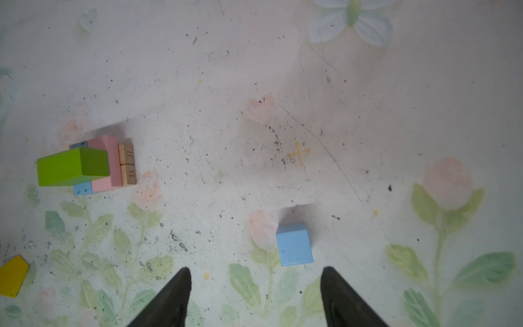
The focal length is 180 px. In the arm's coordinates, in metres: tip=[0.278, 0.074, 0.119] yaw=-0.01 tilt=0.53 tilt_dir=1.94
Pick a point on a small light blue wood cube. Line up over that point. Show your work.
Small light blue wood cube: pixel (294, 243)
Where the gripper would land: (275, 223)
Error right in the picture ≈ 0.021 m
Error up in the picture ≈ -0.009 m
Picture right, in the arm's axes = (cos(yaw), sin(yaw)) = (cos(-0.01), sin(-0.01)) = (1.000, -0.010)
Picture up, in the arm's axes = (-sin(yaw), cos(yaw)) = (0.010, 1.000)
Move = error right · picture right + error up · picture up = 0.021 · (1.000, -0.010) + (-0.009) · (0.010, 1.000) = (0.021, -0.009) m
Goal = tip + move = (0.278, 0.074) + (0.021, -0.009) = (0.299, 0.065) m
Distance to move = √(0.021² + (-0.009)²) = 0.023 m
Lined up before moving (within 0.02 m)? 0.023 ≥ 0.02, so no
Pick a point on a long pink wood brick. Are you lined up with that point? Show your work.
Long pink wood brick: pixel (115, 170)
Where the gripper would land: (275, 223)
Error right in the picture ≈ -0.193 m
Error up in the picture ≈ 0.057 m
Picture right, in the arm's axes = (cos(yaw), sin(yaw)) = (cos(-0.01), sin(-0.01)) = (1.000, -0.010)
Picture up, in the arm's axes = (-sin(yaw), cos(yaw)) = (0.010, 1.000)
Move = error right · picture right + error up · picture up = -0.193 · (1.000, -0.010) + 0.057 · (0.010, 1.000) = (-0.192, 0.059) m
Goal = tip + move = (0.278, 0.074) + (-0.192, 0.059) = (0.086, 0.133) m
Distance to move = √((-0.192)² + 0.059²) = 0.201 m
Lined up (within 0.02 m)? 0.201 ≥ 0.02, so no
